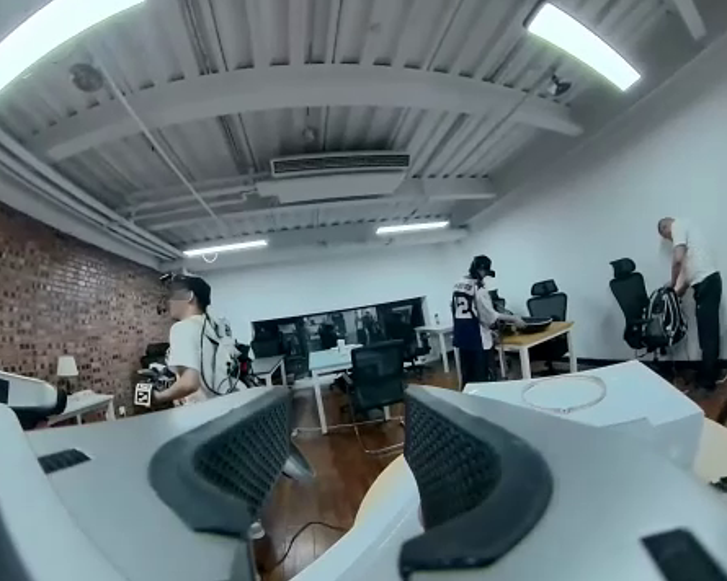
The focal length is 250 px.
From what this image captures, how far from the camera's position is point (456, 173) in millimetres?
3382

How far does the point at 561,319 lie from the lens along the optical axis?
253.5 centimetres

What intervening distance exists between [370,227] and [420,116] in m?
2.493

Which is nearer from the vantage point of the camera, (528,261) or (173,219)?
(173,219)

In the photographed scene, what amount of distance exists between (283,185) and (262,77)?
118.0 cm

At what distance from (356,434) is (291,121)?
3.157 meters

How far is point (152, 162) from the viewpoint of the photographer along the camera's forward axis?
1758 mm

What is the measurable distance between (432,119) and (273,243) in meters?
3.179

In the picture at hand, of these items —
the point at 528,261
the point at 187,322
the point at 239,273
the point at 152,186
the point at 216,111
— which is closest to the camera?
the point at 187,322

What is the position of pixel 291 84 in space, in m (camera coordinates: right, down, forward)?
(-0.477, -1.411, 1.305)

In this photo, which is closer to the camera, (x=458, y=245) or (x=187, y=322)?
(x=187, y=322)

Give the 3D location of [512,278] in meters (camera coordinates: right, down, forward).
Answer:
(2.378, -0.162, 3.640)

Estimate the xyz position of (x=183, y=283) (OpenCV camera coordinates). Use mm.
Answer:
(-931, -23, 1094)

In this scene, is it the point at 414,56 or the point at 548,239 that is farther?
the point at 548,239

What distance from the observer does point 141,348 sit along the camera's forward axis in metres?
2.742

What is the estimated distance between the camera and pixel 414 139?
2458 mm

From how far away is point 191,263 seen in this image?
3.696 m

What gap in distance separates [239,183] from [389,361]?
2.398 m

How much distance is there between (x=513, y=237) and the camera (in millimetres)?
3463

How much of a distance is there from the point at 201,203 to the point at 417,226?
9.893 ft

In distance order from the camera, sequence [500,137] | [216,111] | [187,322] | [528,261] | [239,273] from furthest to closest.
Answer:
[239,273], [528,261], [500,137], [216,111], [187,322]

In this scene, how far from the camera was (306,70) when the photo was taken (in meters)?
1.317

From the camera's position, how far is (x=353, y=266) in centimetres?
455.8
